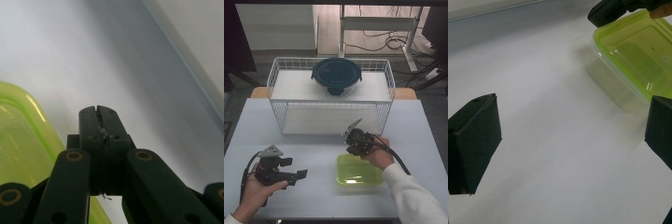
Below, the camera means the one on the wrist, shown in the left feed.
What is the range offset of the surface at (9, 176) behind the surface at (97, 157)? Roughly is fine.
=> ~4 cm
Checking: how far is the surface at (29, 53) from my camera right now? Roughly is fine.
=> ~14 cm
In this image, which is closer: the surface at (32, 91) or the surface at (220, 147)?
=> the surface at (32, 91)
